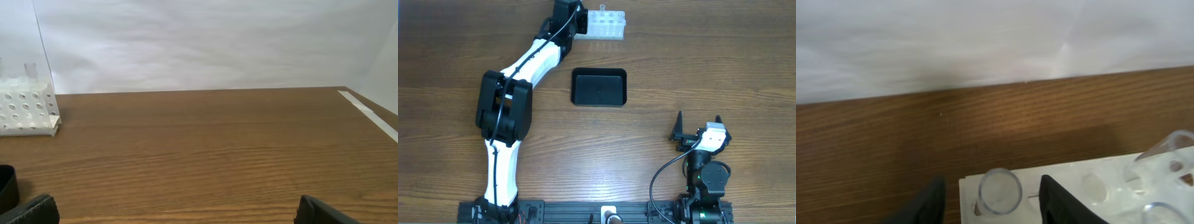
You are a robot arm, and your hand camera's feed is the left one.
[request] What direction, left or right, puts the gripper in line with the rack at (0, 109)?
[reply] left
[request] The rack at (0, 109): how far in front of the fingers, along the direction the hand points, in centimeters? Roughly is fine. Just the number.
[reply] 28
